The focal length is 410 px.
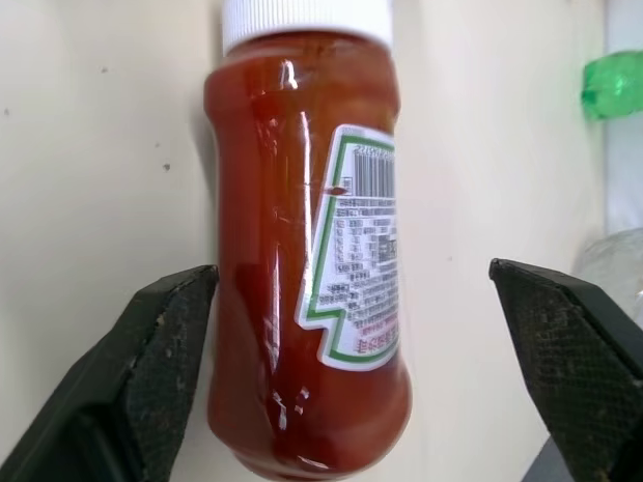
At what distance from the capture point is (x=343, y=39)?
0.104 metres

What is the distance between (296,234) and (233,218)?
0.056ft

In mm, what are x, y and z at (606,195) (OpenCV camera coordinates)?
(327, -52, 470)

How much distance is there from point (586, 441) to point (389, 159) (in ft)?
0.267

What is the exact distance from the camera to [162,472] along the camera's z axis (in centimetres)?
6.9

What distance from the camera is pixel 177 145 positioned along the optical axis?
0.121m

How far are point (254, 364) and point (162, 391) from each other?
1.43 inches

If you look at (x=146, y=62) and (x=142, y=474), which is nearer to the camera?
(x=142, y=474)

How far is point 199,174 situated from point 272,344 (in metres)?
0.058

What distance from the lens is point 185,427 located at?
3.14 inches

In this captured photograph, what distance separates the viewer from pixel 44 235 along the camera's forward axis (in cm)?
9.8

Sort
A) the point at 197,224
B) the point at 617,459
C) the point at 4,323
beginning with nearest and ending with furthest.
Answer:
the point at 617,459
the point at 4,323
the point at 197,224

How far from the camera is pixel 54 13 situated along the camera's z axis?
0.323 ft

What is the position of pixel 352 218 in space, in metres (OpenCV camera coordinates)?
(0.008, -0.006, 0.108)

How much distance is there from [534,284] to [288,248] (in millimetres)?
55

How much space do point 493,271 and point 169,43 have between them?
0.362 feet

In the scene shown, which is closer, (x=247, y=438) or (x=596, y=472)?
(x=596, y=472)

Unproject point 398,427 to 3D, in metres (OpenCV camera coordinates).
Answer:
(0.024, 0.058, 0.128)

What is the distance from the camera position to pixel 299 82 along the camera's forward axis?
0.326 ft

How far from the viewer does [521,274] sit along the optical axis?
3.51 inches

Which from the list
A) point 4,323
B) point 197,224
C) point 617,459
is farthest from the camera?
point 197,224

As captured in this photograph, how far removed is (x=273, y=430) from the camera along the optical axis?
102mm

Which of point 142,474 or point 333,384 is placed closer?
point 142,474
